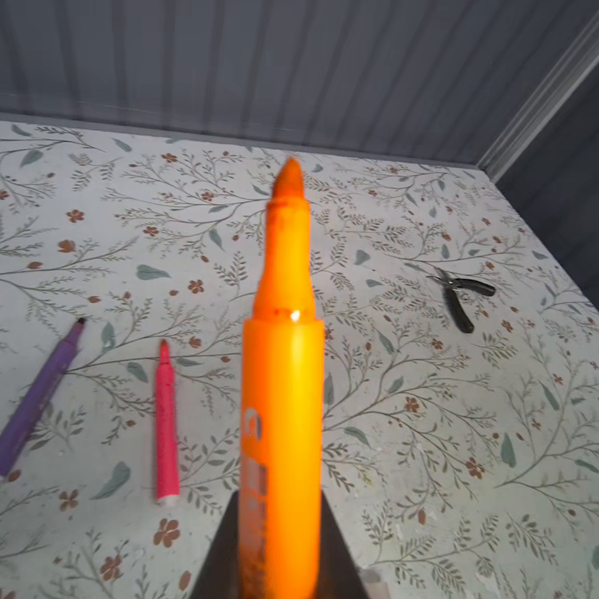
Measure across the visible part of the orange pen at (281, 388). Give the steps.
Physical size ≈ 1.4 cm
Opposite edges: (242, 388), (321, 390)
Size in the image = √((321 − 242)² + (390 − 388)²) = 79 px
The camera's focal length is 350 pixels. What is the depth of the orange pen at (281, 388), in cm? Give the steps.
Depth = focal length × physical size ÷ size in the image = 350 × 1.4 ÷ 79 = 6.2 cm
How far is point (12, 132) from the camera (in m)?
0.395
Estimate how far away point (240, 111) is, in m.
0.518
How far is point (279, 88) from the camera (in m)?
0.507
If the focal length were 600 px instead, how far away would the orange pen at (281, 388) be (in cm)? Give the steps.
Depth = focal length × physical size ÷ size in the image = 600 × 1.4 ÷ 79 = 10.6 cm
